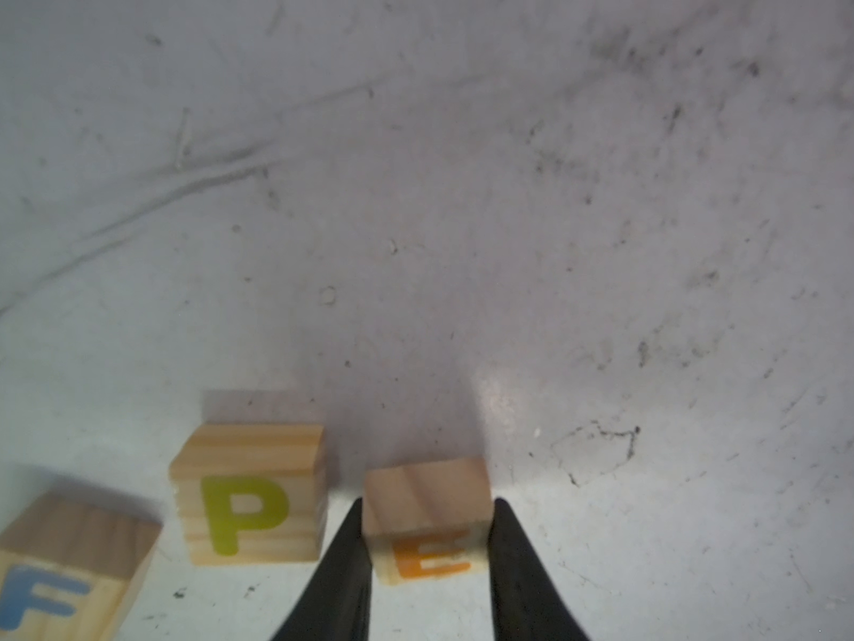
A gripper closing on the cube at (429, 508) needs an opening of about 1.2 inches.
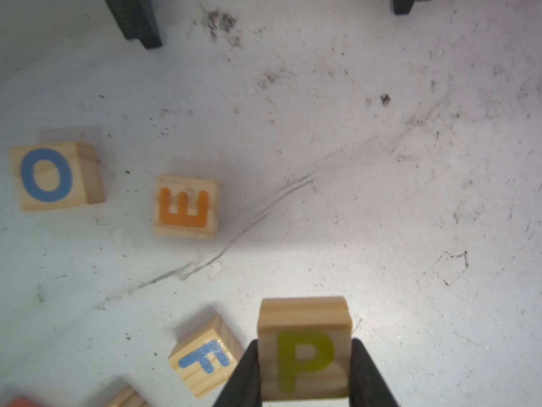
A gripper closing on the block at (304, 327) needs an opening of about 1.2 inches.
